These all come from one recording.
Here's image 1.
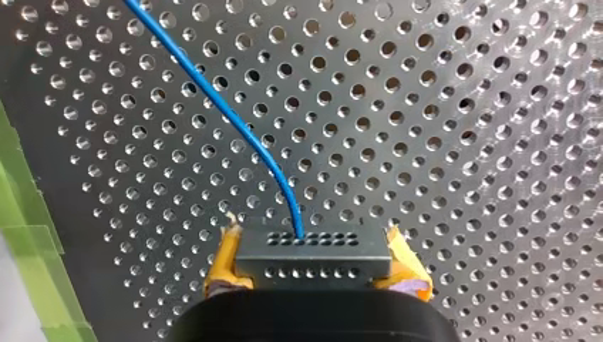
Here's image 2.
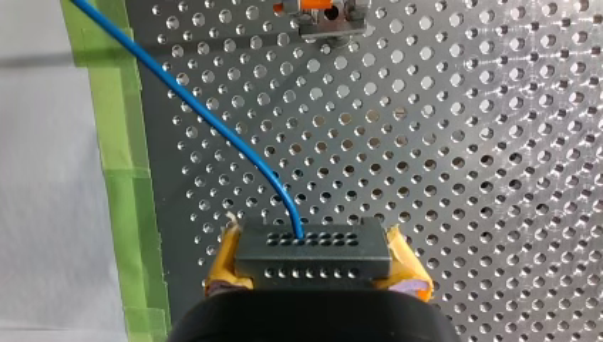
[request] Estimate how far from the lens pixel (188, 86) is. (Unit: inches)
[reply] roughly 12.8 in
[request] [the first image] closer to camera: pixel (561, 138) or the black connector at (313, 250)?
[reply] the black connector at (313, 250)
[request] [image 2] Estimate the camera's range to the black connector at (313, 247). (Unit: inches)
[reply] roughly 4.5 in
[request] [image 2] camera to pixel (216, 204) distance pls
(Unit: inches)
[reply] roughly 13.8 in
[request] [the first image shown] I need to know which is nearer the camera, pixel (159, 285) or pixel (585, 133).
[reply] pixel (585, 133)
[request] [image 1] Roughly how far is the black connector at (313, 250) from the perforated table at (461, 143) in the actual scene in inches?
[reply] roughly 7.1 in
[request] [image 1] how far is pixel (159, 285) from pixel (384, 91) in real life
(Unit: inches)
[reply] roughly 8.5 in
